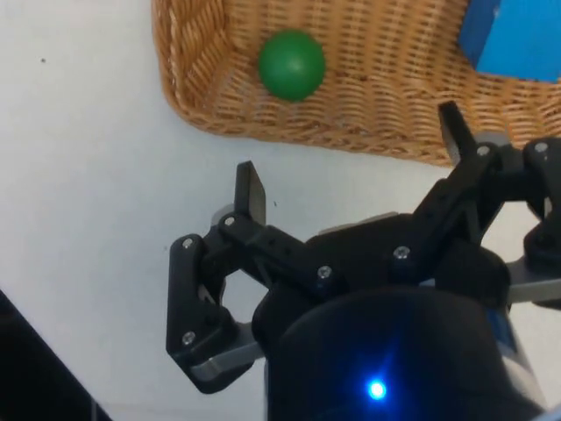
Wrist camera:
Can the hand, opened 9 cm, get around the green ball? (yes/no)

Yes

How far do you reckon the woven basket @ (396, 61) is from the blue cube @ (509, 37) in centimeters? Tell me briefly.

Just about 8.2 cm.

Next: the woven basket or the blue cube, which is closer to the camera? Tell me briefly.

Should be the blue cube.

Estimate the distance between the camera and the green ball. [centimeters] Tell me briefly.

Around 33.0 cm.

